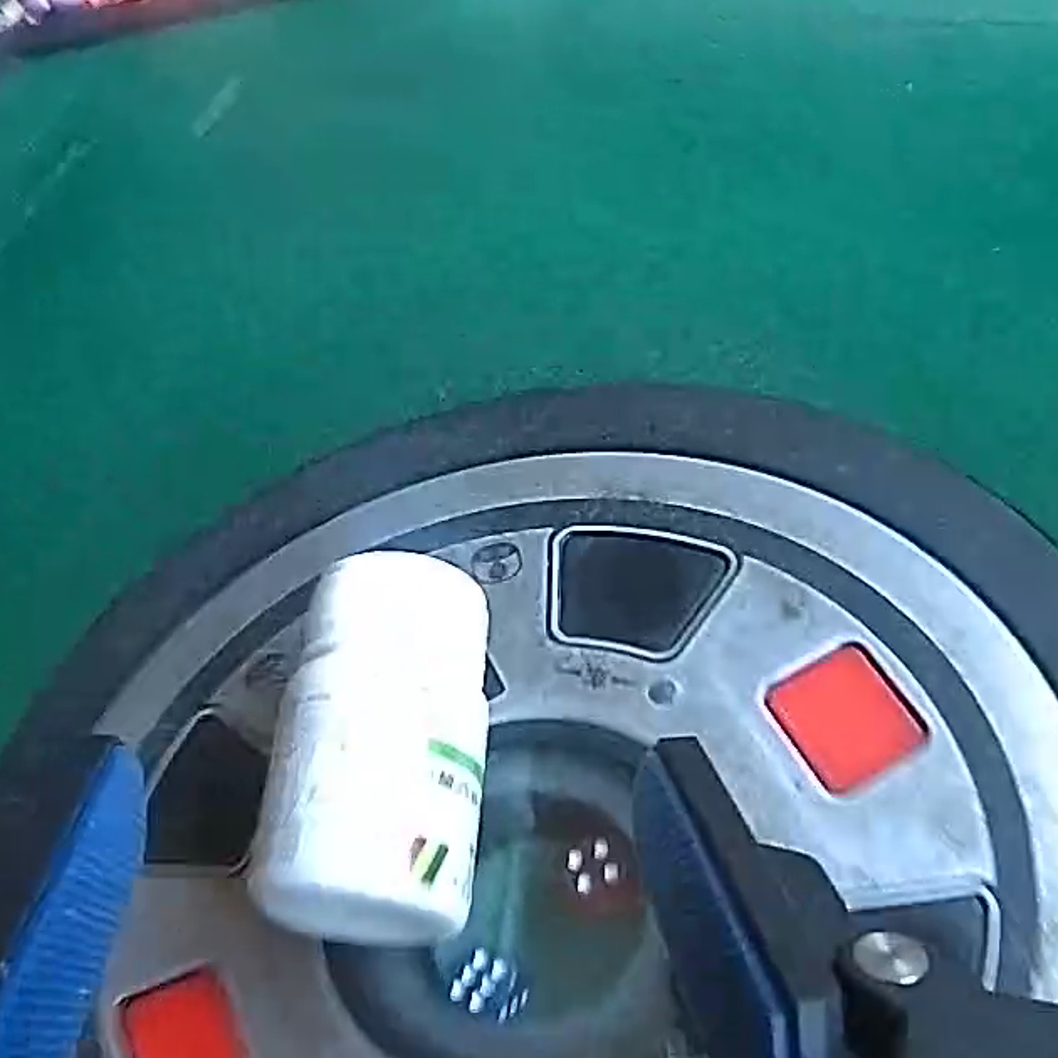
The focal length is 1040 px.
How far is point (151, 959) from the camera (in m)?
0.169
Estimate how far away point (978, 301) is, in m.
0.215
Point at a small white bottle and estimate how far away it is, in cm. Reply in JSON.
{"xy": [378, 758], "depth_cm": 14.5}
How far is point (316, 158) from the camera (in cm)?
35.0
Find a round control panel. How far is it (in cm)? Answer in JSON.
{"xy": [570, 858], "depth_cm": 16.0}
